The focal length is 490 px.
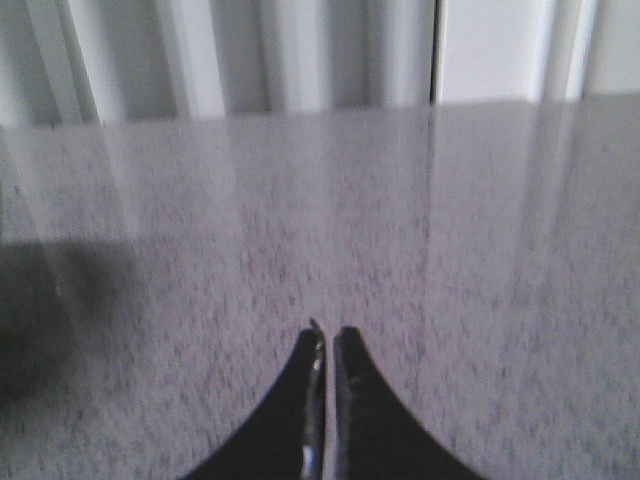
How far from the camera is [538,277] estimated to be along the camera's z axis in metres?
0.27

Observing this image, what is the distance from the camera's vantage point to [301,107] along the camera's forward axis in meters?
0.66

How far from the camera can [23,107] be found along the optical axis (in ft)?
2.10

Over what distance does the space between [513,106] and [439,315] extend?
44.4 centimetres

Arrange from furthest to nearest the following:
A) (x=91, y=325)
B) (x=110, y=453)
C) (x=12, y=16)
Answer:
(x=12, y=16), (x=91, y=325), (x=110, y=453)

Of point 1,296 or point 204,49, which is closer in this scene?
point 1,296

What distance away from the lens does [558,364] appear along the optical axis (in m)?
0.21

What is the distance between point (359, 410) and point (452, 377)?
0.14m

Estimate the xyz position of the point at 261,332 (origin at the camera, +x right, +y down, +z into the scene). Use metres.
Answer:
(-0.031, 0.051, 0.241)

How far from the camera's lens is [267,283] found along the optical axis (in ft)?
0.91

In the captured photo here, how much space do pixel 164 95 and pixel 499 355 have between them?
0.56 m

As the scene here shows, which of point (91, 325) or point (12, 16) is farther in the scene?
point (12, 16)

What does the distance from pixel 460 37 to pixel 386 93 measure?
0.360 feet

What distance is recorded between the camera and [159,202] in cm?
39.2

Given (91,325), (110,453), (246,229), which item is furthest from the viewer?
(246,229)

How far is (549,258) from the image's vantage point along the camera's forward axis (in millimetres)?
288

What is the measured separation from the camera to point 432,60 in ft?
2.06

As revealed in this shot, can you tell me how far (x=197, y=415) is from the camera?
0.20 m

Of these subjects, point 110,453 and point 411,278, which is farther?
point 411,278

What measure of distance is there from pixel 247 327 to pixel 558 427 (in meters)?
0.14

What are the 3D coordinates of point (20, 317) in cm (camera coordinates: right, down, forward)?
(-16.1, 4.7, 26.2)

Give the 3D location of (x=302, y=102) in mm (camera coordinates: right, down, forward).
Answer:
(-29, -169, 653)

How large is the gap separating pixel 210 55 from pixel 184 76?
0.164 ft
